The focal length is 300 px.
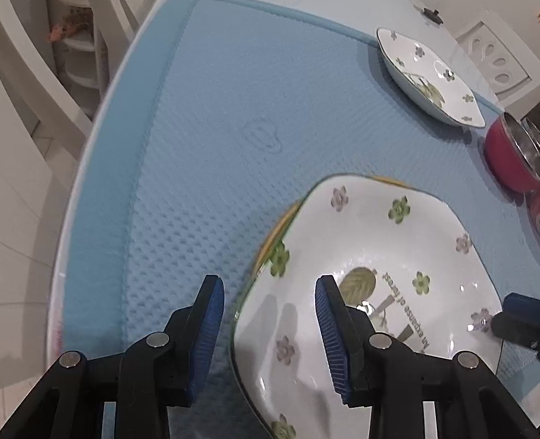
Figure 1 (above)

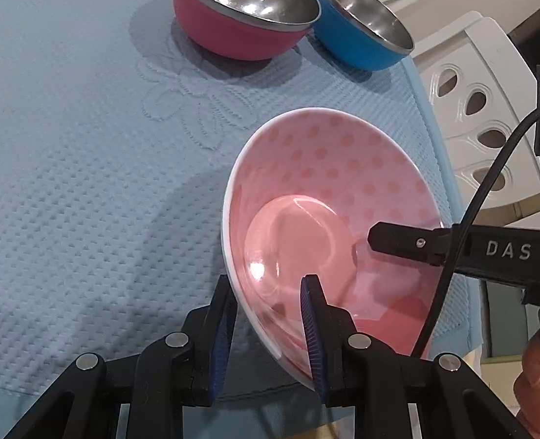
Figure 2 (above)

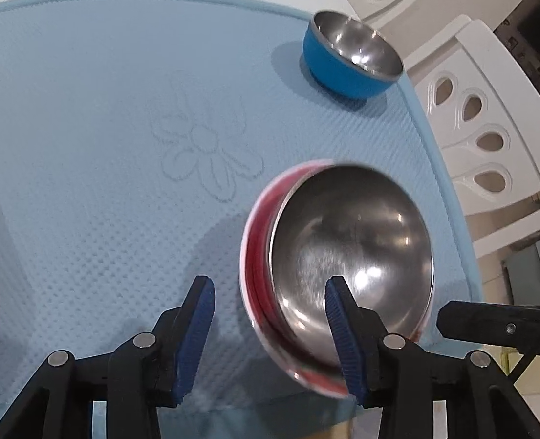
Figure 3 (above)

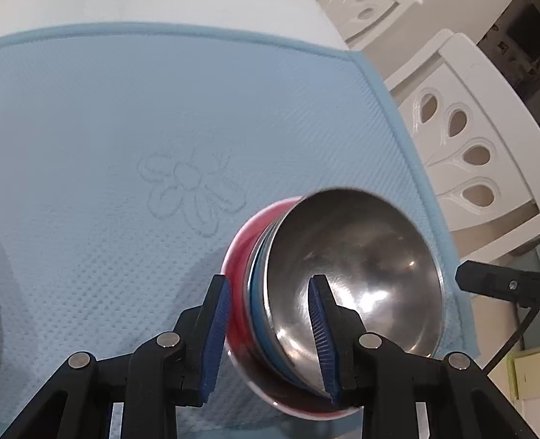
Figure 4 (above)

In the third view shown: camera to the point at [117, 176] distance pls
Approximately 194 mm

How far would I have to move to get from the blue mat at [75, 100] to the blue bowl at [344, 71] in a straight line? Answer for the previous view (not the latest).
Approximately 248 mm

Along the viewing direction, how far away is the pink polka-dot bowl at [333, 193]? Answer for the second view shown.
Approximately 187 mm

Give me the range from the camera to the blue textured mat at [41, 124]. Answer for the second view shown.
Approximately 135 mm

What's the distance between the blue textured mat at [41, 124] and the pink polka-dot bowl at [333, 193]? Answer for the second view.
Approximately 189 mm

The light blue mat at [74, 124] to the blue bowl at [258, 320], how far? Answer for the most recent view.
Approximately 241 mm

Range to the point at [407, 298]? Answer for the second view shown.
Approximately 161 mm

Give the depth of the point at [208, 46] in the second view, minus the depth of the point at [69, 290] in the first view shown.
59 mm

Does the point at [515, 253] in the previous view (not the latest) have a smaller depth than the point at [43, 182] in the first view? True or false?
False

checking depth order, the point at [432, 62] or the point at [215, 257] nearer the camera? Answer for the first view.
The point at [215, 257]

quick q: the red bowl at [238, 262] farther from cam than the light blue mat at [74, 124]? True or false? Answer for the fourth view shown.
False

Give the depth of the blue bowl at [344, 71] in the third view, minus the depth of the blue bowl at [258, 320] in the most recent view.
129 mm

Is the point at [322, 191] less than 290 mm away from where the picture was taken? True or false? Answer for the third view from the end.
True

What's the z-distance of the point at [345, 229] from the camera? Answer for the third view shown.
Approximately 176 mm

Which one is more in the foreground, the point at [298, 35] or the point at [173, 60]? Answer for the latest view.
The point at [173, 60]

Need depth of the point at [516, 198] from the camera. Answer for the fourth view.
Approximately 312 mm

